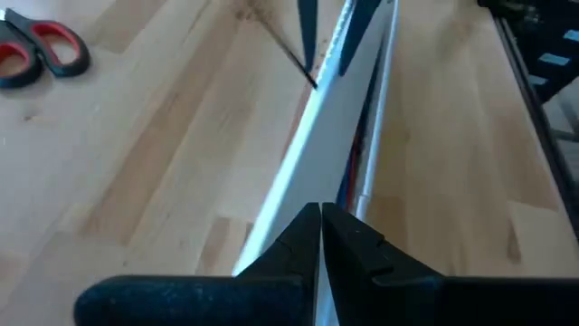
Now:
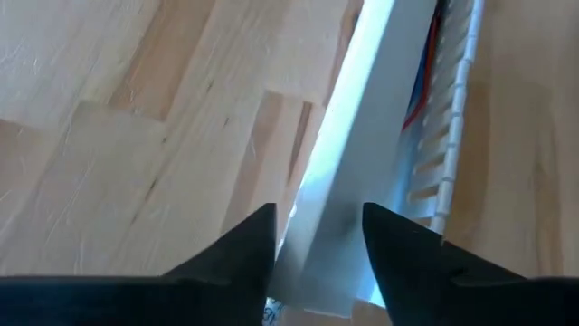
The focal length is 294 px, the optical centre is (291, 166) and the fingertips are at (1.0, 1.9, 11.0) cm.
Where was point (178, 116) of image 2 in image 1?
[139, 241]
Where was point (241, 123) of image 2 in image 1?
[192, 246]
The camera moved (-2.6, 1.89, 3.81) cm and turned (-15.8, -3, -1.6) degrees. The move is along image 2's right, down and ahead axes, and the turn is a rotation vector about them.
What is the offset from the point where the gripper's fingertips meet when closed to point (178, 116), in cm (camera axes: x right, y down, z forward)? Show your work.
In image 1: (139, 241)
Lens distortion: small
Corrected for the turn = (139, 241) rotated by (15.8, 3, 1.6) degrees = (161, 154)
Shift in y = 154 - 116 = 38 px
Pixels from centre = 154 - 166 = -12 px
Depth = (focal length * move down - pixels from centre * move ahead) / shift = (294 * 1.89 - (-12) * 3.81) / 38 = (555.66 - (-45.72)) / 38 = 601.38 / 38 = 15.8 cm
Right of the camera = (x - centre x) * depth / focal length = (178 - 291) * 15.8 / 294 = -6.1 cm
Down from the camera = (y - centre y) * depth / focal length = (116 - 166) * 15.8 / 294 = -2.7 cm
Offset = (right, down, depth) - fingertips = (-6.1, -2.7, 15.8) - (1.0, 1.9, 11.0) = (-7.1, -4.6, 4.8) cm
Would the fingertips close on that exact spot? no
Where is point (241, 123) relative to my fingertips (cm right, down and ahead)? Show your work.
In image 1: (192, 246)
Lens distortion: small
Corrected for the turn = (192, 246) rotated by (15.8, 3, 1.6) degrees = (211, 160)
Shift in y = 160 - 123 = 37 px
Pixels from centre = 160 - 166 = -6 px
Depth = (focal length * move down - pixels from centre * move ahead) / shift = (294 * 1.89 - (-6) * 3.81) / 37 = (555.66 - (-22.86)) / 37 = 578.52 / 37 = 15.6 cm
Right of the camera = (x - centre x) * depth / focal length = (241 - 291) * 15.6 / 294 = -2.7 cm
Down from the camera = (y - centre y) * depth / focal length = (123 - 166) * 15.6 / 294 = -2.3 cm
Offset = (right, down, depth) - fingertips = (-2.7, -2.3, 15.6) - (1.0, 1.9, 11.0) = (-3.7, -4.2, 4.6) cm
Would the fingertips close on that exact spot? no
